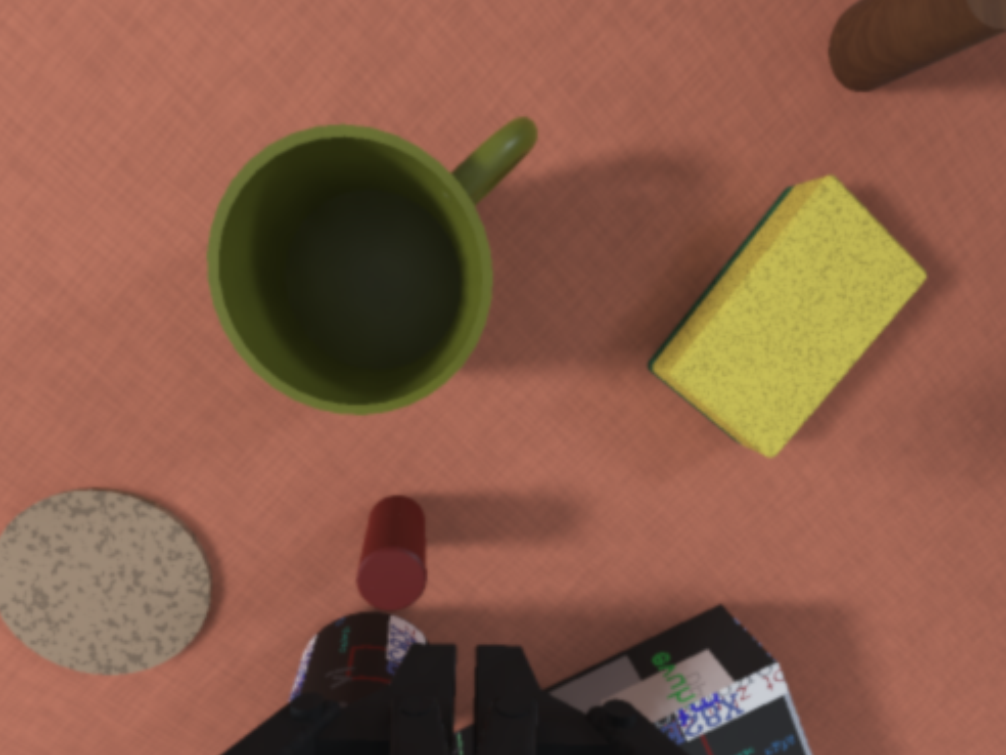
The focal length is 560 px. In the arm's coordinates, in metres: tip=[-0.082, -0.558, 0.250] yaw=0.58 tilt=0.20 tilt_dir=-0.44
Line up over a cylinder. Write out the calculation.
Cylinder: at (393, 555)
Where the gripper would land: (436, 449)
Error right in the picture ≈ -0.018 m
Error up in the picture ≈ -0.024 m
Picture right, in the arm's axes = (cos(yaw), sin(yaw)) = (cos(0.58), sin(0.58)) = (0.836, 0.548)
Picture up, in the arm's axes = (-sin(yaw), cos(yaw)) = (-0.548, 0.836)
Move = error right · picture right + error up · picture up = -0.018 · (0.836, 0.548) + (-0.024) · (-0.548, 0.836) = (-0.002, -0.030) m
Target = tip + move = (-0.082, -0.558) + (-0.002, -0.030) = (-0.084, -0.588) m
Distance to move = √((-0.002)² + (-0.030)²) = 0.030 m
Lined up to begin with (within 0.02 m)? 0.030 ≥ 0.02, so no
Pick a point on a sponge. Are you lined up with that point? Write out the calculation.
Sponge: at (788, 316)
Where the gripper would land: (436, 449)
Error right in the picture ≈ 0.144 m
Error up in the picture ≈ 0.067 m
Picture right, in the arm's axes = (cos(yaw), sin(yaw)) = (cos(0.58), sin(0.58)) = (0.836, 0.548)
Picture up, in the arm's axes = (-sin(yaw), cos(yaw)) = (-0.548, 0.836)
Move = error right · picture right + error up · picture up = 0.144 · (0.836, 0.548) + 0.067 · (-0.548, 0.836) = (0.084, 0.135) m
Target = tip + move = (-0.082, -0.558) + (0.084, 0.135) = (0.002, -0.423) m
Distance to move = √(0.084² + 0.135²) = 0.159 m
Lined up (within 0.02 m)? 0.159 ≥ 0.02, so no
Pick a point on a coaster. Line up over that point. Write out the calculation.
Coaster: at (101, 582)
Where the gripper would land: (436, 449)
Error right in the picture ≈ -0.150 m
Error up in the picture ≈ -0.061 m
Picture right, in the arm's axes = (cos(yaw), sin(yaw)) = (cos(0.58), sin(0.58)) = (0.836, 0.548)
Picture up, in the arm's axes = (-sin(yaw), cos(yaw)) = (-0.548, 0.836)
Move = error right · picture right + error up · picture up = -0.150 · (0.836, 0.548) + (-0.061) · (-0.548, 0.836) = (-0.092, -0.133) m
Target = tip + move = (-0.082, -0.558) + (-0.092, -0.133) = (-0.174, -0.691) m
Distance to move = √((-0.092)² + (-0.133)²) = 0.162 m
Lined up to begin with (within 0.02 m)? 0.162 ≥ 0.02, so no
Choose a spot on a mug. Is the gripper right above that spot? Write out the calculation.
Mug: at (356, 262)
Where the gripper would land: (436, 449)
Error right in the picture ≈ -0.035 m
Error up in the picture ≈ 0.082 m
Picture right, in the arm's axes = (cos(yaw), sin(yaw)) = (cos(0.58), sin(0.58)) = (0.836, 0.548)
Picture up, in the arm's axes = (-sin(yaw), cos(yaw)) = (-0.548, 0.836)
Move = error right · picture right + error up · picture up = -0.035 · (0.836, 0.548) + 0.082 · (-0.548, 0.836) = (-0.074, 0.049) m
Target = tip + move = (-0.082, -0.558) + (-0.074, 0.049) = (-0.156, -0.509) m
Distance to move = √((-0.074)² + 0.049²) = 0.089 m
Lined up (within 0.02 m)? 0.089 ≥ 0.02, so no
